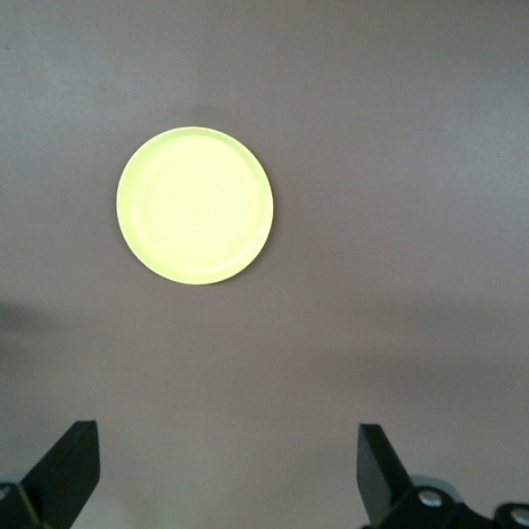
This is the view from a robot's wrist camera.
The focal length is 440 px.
[INFO] the yellow plate located at <195, 193> from fingertips, gripper axes: 67 mm to the left, 114 mm up, 384 mm forward
